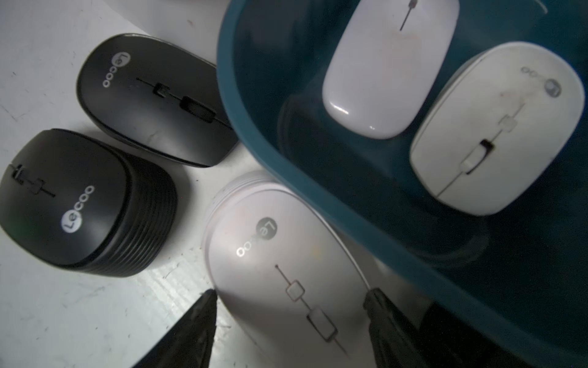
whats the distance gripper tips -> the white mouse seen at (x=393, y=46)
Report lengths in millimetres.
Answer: ~131 millimetres
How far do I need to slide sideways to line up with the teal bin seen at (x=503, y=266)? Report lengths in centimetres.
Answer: Right by 10.4 centimetres
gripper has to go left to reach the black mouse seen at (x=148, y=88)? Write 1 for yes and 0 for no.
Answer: 1
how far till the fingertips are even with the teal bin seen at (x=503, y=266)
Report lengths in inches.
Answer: ~0.5 inches
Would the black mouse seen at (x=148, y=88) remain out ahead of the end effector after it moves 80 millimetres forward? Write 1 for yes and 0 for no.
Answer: 0
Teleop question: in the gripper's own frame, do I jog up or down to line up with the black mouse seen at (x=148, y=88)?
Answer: Up
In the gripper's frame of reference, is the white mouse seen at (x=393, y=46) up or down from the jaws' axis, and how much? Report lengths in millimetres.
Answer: Up by 99 millimetres
